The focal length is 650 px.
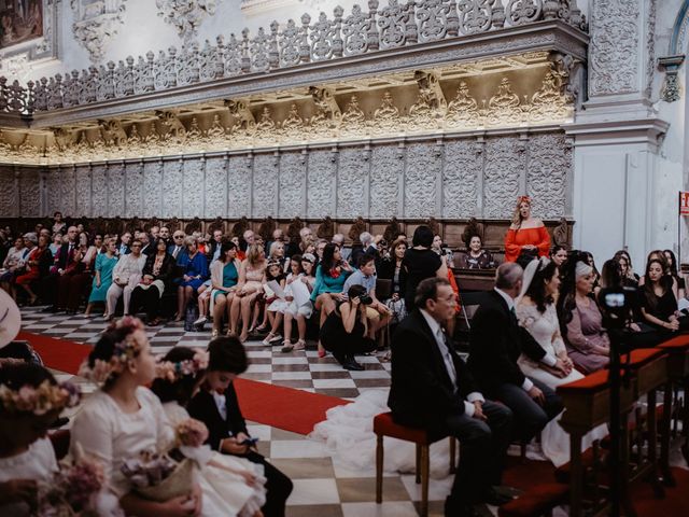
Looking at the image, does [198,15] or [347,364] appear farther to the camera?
[198,15]

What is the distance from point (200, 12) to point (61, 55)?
22.0 ft

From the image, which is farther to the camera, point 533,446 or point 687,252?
point 687,252

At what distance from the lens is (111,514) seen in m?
2.24

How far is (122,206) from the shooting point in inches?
653

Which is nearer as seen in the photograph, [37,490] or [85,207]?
[37,490]

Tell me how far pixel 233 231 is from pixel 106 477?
38.8 feet

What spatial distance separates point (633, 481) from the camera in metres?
3.68

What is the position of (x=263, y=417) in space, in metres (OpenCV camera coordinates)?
(-0.68, 1.33, 5.42)

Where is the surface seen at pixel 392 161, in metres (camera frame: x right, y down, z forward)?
(0.85, -1.74, 11.57)

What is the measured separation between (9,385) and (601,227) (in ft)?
28.0

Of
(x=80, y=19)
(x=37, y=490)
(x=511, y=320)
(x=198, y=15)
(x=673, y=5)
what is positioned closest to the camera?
(x=37, y=490)

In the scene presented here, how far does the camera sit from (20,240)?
1312 centimetres

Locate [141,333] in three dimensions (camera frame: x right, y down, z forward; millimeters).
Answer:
(-778, 287, 2486)

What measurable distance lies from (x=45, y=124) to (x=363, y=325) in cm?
1284

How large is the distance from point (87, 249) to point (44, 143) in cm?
805

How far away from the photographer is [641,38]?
895cm

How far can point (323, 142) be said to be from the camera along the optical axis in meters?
12.5

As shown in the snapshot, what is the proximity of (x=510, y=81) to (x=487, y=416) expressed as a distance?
765 centimetres

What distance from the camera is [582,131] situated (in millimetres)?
9297

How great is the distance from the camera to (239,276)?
9.27m

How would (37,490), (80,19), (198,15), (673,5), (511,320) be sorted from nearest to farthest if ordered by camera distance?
(37,490) < (511,320) < (673,5) < (198,15) < (80,19)

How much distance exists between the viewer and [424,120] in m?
11.2
